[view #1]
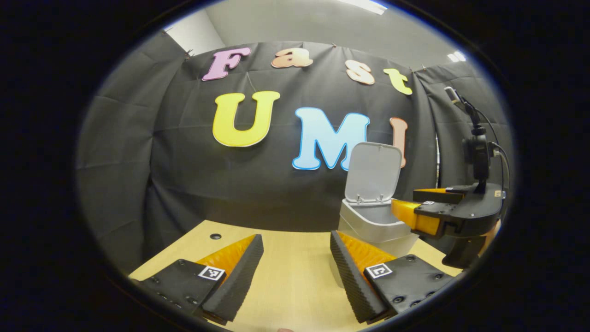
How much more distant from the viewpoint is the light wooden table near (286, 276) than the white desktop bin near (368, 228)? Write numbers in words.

twelve centimetres

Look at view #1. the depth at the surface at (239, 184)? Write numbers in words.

seventy-three centimetres

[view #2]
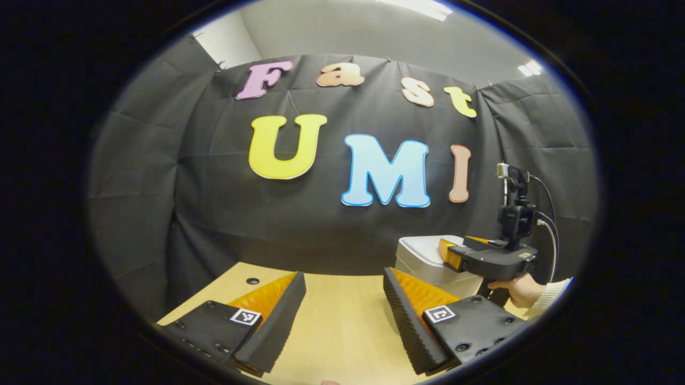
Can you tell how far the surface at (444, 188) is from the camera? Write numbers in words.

seventy-eight centimetres

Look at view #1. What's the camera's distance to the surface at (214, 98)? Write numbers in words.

seventy centimetres

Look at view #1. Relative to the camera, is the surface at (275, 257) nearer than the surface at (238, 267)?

no

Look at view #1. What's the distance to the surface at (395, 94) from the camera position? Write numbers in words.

seventy-four centimetres

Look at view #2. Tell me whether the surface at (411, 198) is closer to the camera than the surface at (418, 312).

no

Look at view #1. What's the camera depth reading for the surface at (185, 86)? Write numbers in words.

sixty-seven centimetres

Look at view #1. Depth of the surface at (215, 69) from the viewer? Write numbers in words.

sixty-nine centimetres

